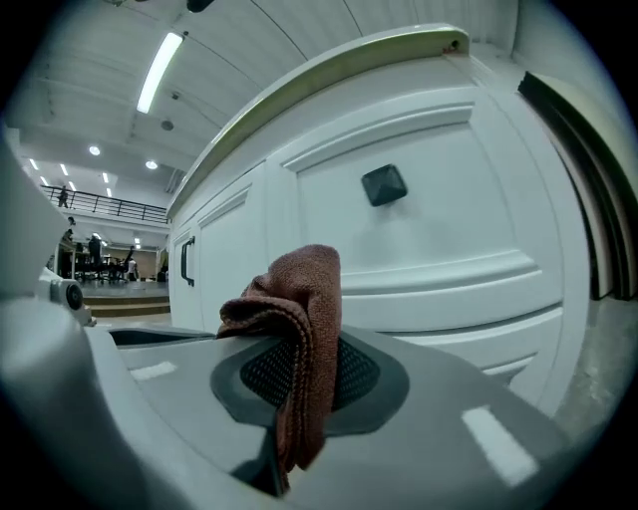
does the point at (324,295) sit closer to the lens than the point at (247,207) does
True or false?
true
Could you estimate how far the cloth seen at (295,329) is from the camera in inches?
3.0 inches
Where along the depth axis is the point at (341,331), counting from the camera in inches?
3.4 inches
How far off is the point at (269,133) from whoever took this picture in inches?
8.1 inches
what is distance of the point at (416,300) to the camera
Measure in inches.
3.8 inches
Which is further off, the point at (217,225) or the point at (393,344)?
the point at (217,225)
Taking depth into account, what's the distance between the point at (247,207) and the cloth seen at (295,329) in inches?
7.7 inches
